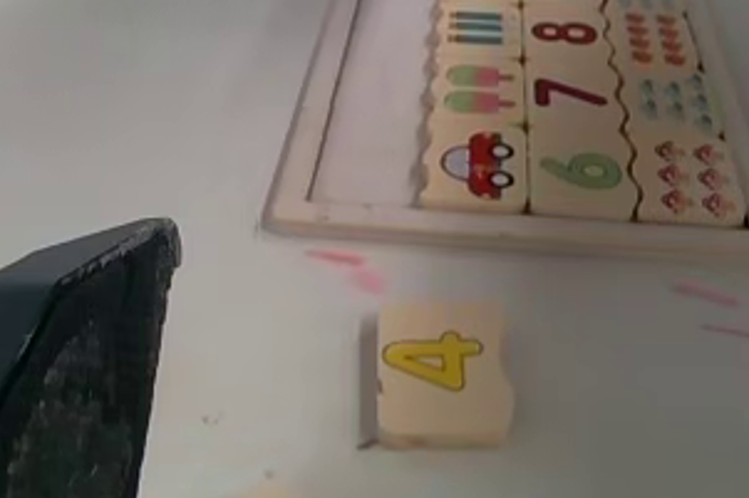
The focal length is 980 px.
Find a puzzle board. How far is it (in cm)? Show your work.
Location: (519, 83)
Edge pixels: (312, 71), (735, 96)
Apparent size = √((735 − 312)² + (96 − 71)²) = 424 px
Actual size ≈ 13.0 cm
Distance from the camera = focal length × actual size ÷ apparent size = 980 × 13.0 ÷ 424 = 30.0 cm
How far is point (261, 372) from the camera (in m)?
0.211
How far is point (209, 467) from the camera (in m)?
0.191
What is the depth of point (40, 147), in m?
0.273
